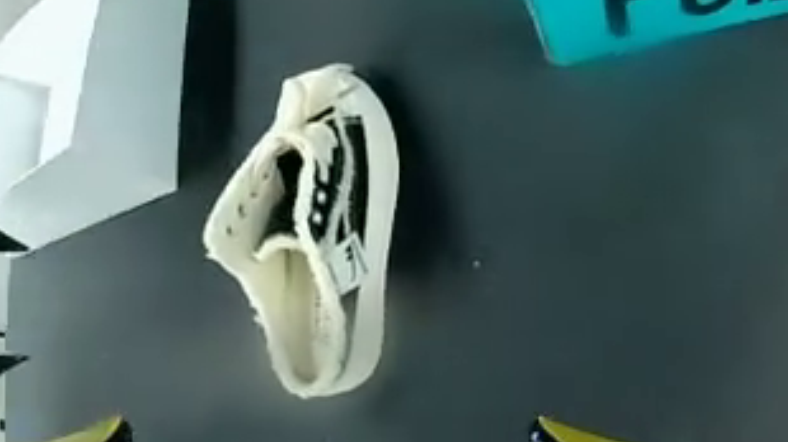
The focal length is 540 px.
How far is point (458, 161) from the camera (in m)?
0.401
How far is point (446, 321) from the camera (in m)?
0.379
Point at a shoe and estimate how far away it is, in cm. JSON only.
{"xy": [321, 222], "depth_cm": 35.0}
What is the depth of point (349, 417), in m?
0.399
